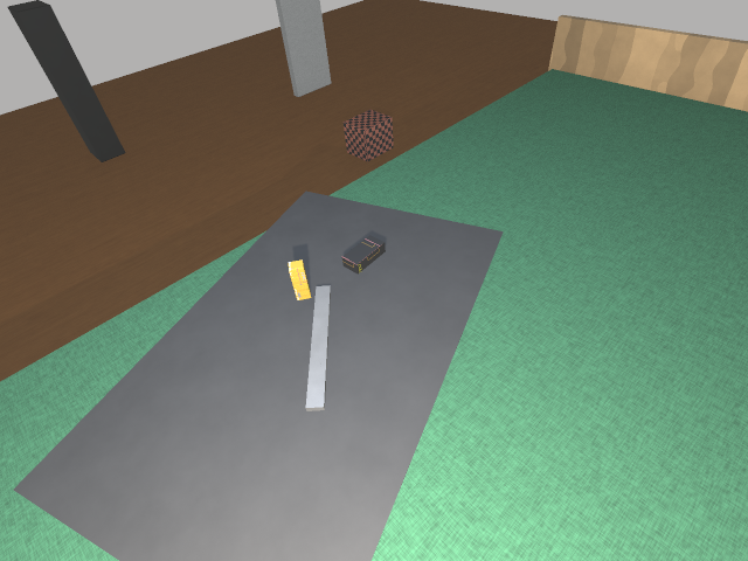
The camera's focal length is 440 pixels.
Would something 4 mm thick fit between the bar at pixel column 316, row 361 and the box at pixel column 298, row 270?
yes
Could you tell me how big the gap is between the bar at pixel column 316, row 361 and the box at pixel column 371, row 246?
roughly 52 mm
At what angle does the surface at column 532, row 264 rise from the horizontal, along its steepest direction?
roughly 0°
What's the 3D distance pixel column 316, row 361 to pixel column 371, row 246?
roughly 242 mm
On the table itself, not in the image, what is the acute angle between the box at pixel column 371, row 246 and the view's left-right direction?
roughly 49°
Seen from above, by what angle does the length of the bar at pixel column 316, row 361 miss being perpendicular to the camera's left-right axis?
roughly 2°
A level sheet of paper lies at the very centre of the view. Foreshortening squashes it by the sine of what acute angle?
roughly 44°
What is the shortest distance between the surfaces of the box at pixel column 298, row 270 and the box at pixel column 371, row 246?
roughly 76 mm
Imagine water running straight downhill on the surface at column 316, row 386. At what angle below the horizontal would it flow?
roughly 0°
